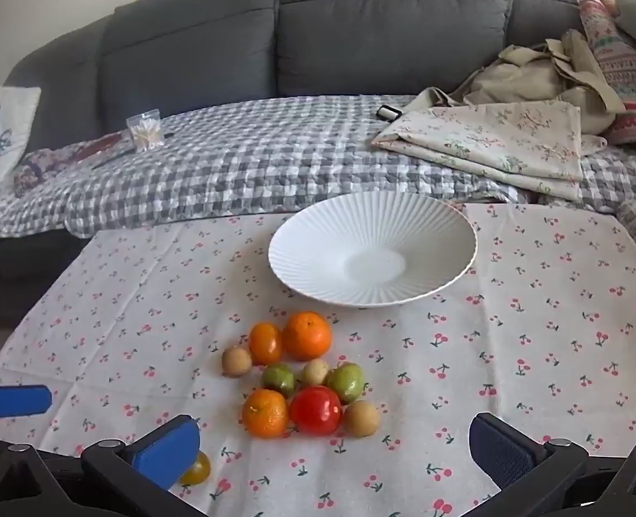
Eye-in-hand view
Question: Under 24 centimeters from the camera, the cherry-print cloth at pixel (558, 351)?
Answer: No

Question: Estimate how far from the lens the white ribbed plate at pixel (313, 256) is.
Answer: 45.6 centimeters

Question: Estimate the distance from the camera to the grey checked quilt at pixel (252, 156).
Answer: 62.9 centimeters

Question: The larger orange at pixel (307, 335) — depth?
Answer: 34.2 centimeters

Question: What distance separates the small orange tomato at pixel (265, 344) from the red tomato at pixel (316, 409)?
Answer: 9.1 centimeters

